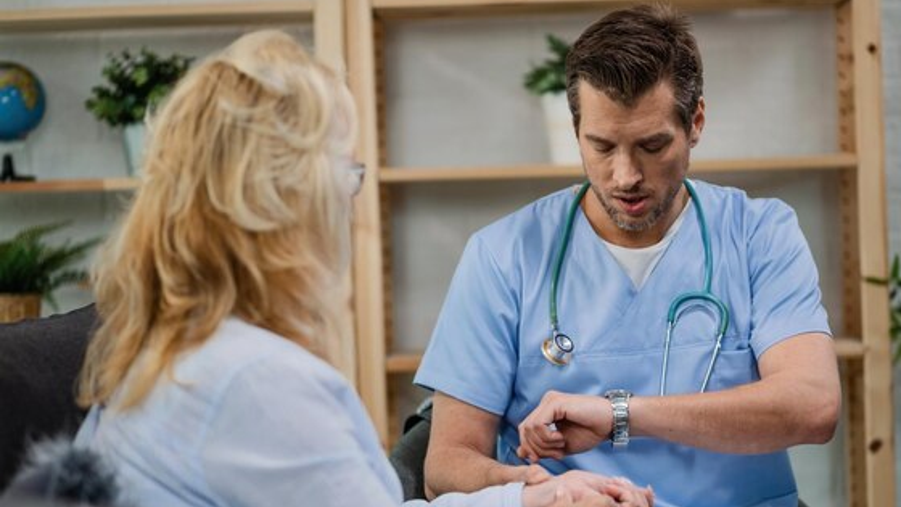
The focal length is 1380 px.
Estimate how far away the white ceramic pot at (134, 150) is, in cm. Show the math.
Edge pixels: (134, 123), (137, 177)
Real size: about 12.5 cm
Size in the image = sqrt((137 - 134)^2 + (177 - 123)^2) = 54 px
Depth = focal length * real size / size in the image = 1380 * 12.5 / 54 = 319.4 cm
